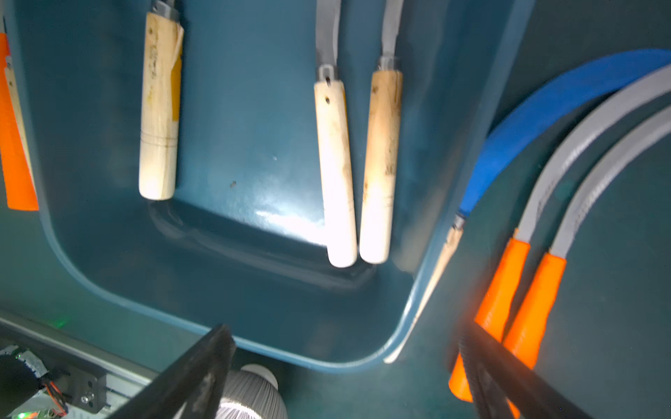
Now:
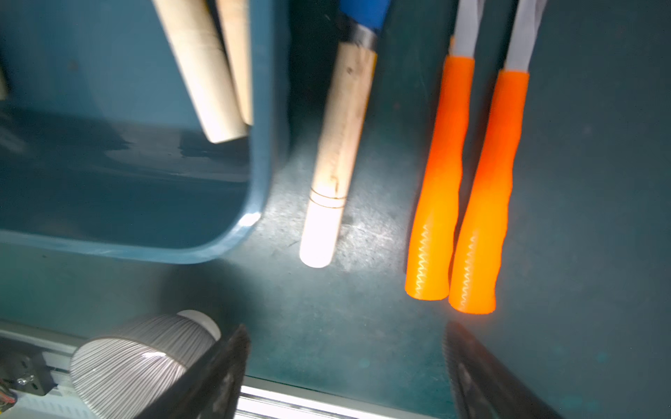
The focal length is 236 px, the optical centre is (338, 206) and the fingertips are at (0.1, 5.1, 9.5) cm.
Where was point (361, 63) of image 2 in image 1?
[454, 238]
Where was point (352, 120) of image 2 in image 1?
[437, 272]
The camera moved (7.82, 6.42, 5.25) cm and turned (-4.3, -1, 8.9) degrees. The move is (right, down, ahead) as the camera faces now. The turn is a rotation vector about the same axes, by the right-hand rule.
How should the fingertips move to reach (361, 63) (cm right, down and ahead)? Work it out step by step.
Same point in image 1: (454, 238)
Lens distortion: small, but non-square pixels can throw off triangulation
Estimated depth: about 12.0 cm
Right of the camera: about 1.1 cm
Down from the camera: about -6.8 cm
From the fingertips = (right, down, depth) - fingertips = (1.1, -6.8, 12.0) - (0.1, 5.1, 9.5) = (1.0, -11.9, 2.5) cm
Would the fingertips close on that exact spot? no
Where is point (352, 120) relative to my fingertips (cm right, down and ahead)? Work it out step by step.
Same point in image 1: (437, 272)
Lens distortion: small, but non-square pixels can throw off triangulation
Estimated depth: about 12.8 cm
Right of the camera: about 0.7 cm
Down from the camera: about -4.4 cm
From the fingertips = (right, down, depth) - fingertips = (0.7, -4.4, 12.8) - (0.1, 5.1, 9.5) = (0.6, -9.5, 3.3) cm
Would the fingertips close on that exact spot? no
